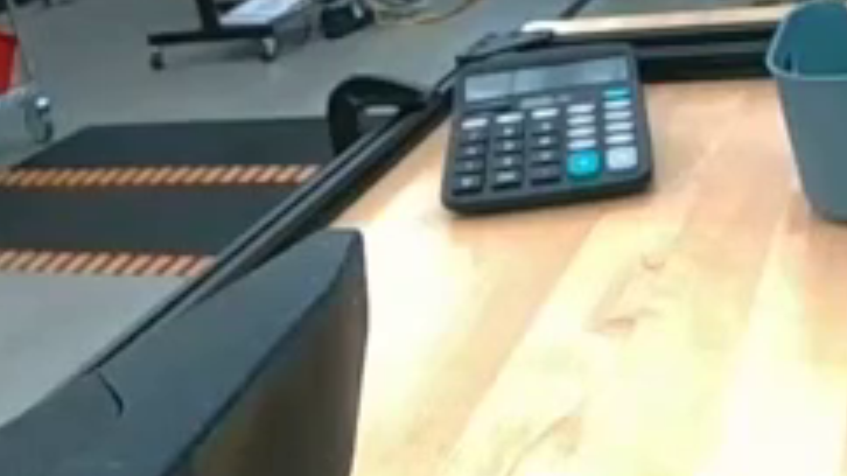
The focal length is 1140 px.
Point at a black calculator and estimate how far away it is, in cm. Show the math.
Position in the image: (551, 117)
Endpoints: (453, 139), (644, 115)
Size in pixels = √((644 - 453)² + (139 - 115)²) = 193 px
Real size ≈ 11.4 cm
Depth = focal length × real size / size in pixels = 1140 × 11.4 / 193 = 67.3 cm
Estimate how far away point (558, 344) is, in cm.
48.4
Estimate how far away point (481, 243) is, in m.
0.596
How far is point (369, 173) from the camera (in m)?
0.700
